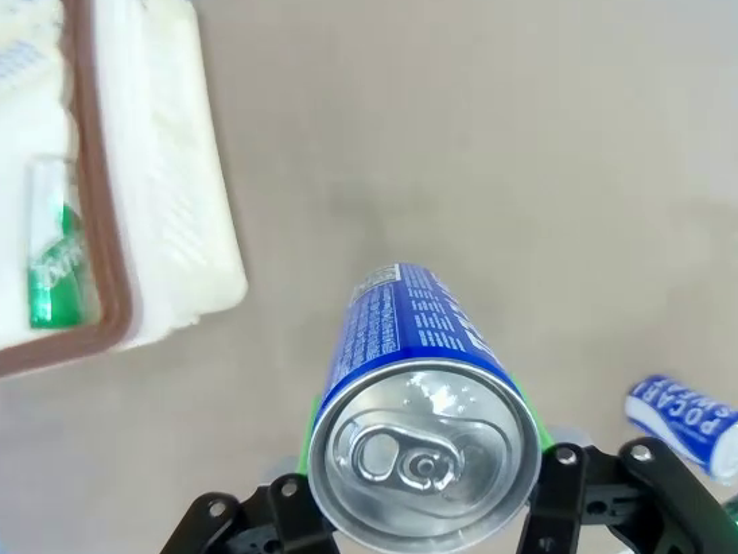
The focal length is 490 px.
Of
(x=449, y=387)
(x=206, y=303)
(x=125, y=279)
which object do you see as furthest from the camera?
(x=206, y=303)

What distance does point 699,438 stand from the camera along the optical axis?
0.27 meters

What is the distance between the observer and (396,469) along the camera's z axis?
98mm

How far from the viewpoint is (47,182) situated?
312 mm

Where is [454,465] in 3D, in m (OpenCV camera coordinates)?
(0.018, 0.040, 0.097)

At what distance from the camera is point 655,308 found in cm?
38.0

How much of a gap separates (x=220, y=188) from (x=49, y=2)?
0.20m

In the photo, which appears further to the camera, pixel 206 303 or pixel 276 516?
pixel 206 303

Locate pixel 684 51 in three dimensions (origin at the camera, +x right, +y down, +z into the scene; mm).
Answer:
(300, -220, 366)

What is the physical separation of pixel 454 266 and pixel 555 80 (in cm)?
18.0

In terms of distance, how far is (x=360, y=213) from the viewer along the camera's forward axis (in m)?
0.37

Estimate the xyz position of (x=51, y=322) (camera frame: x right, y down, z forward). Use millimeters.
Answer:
(-243, 33, 319)

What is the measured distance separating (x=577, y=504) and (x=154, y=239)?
0.18 metres

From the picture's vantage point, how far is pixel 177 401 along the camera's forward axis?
375 millimetres

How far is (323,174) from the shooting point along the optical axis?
0.37 metres

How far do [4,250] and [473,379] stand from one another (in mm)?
444

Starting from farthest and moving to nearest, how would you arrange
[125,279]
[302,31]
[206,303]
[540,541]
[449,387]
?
[302,31] > [206,303] > [125,279] > [449,387] > [540,541]

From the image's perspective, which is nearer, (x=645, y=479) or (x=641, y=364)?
(x=645, y=479)

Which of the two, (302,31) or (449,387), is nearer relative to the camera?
(449,387)

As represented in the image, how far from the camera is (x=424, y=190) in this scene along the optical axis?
1.214ft

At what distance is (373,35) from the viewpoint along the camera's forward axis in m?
0.36

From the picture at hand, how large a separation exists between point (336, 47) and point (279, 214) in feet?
0.46

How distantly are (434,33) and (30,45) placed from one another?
13.17 inches
